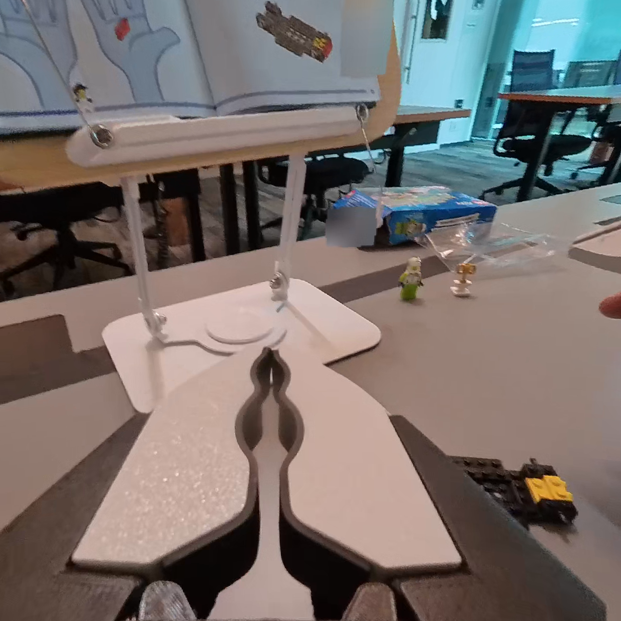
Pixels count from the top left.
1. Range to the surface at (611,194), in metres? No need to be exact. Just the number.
0.93
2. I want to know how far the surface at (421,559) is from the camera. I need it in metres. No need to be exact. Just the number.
0.06
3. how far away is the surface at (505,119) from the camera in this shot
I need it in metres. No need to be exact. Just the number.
3.47
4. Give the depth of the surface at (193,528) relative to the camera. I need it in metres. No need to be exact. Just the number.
0.06
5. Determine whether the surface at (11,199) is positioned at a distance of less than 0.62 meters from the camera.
no
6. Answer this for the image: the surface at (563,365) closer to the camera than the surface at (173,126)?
no
